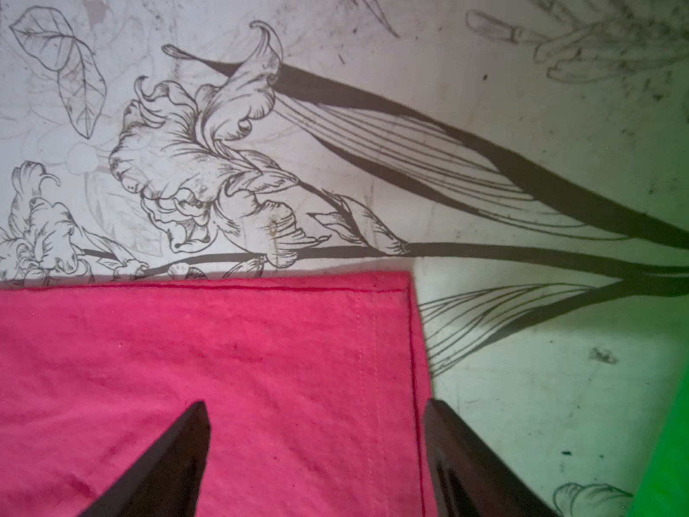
<question>Find the depth of the point at column 581, row 297. Use centimeters. Round it. Don't use digits.</question>
<answer>eleven centimetres</answer>
<question>How far back from the lens is the point at column 273, row 407 (centimeters)? Round it. Don't use digits.</question>
<answer>fourteen centimetres</answer>
<question>Out of the point at column 498, row 104 and the point at column 277, row 286, which is closer in?</question>
<answer>the point at column 498, row 104</answer>
<question>the depth at the point at column 207, row 390 (centimeters)? Round it. Don't use digits.</question>
<answer>fifteen centimetres</answer>
<question>What's the distance from my viewpoint to the point at column 162, row 238 (centimeters)? Round it. Don't use digits.</question>
<answer>fourteen centimetres</answer>
<question>Estimate how far from the lens the point at column 477, row 292 is. Use centimeters. Round it. Don't use digits.</question>
<answer>twelve centimetres</answer>
